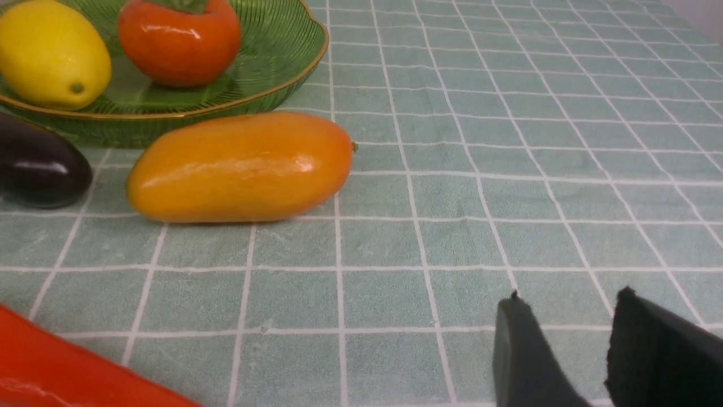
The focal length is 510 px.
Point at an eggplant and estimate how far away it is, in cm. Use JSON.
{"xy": [46, 173], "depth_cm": 27.1}
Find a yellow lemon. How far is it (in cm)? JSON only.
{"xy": [53, 51], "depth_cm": 32.0}
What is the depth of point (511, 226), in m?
0.311
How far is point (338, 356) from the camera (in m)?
0.237
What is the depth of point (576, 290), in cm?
27.9
